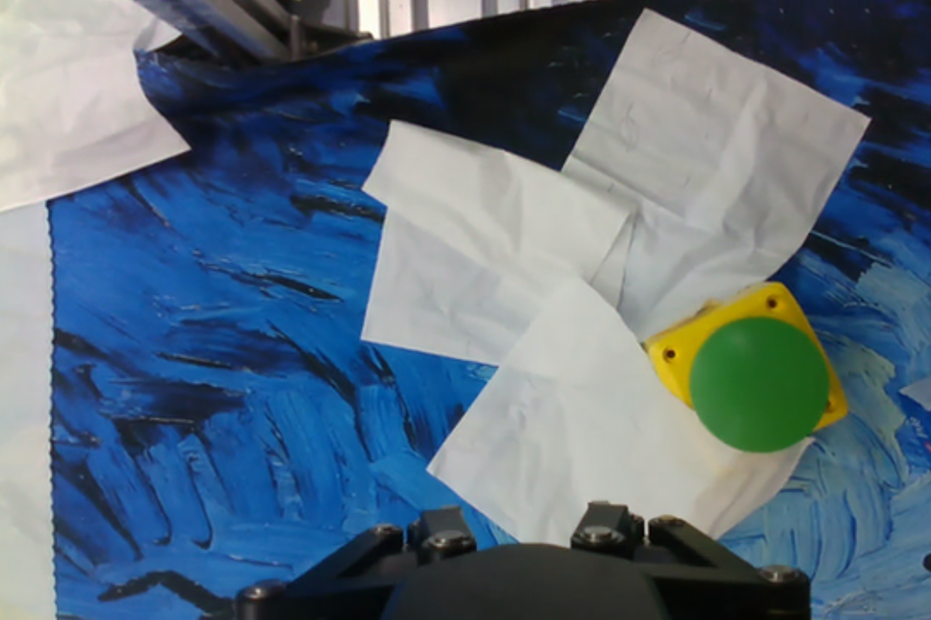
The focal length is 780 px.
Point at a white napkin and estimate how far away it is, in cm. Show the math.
Location: (576, 436)
Edge pixels: (496, 373), (724, 531)
Size in the image = √((724 - 496)² + (531 - 373)²) = 277 px
True size ≈ 14.6 cm
Depth = focal length × true size / size in the image = 780 × 14.6 / 277 = 41.1 cm
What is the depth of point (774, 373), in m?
0.340
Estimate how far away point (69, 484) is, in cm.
45.2
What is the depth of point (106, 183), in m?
0.453
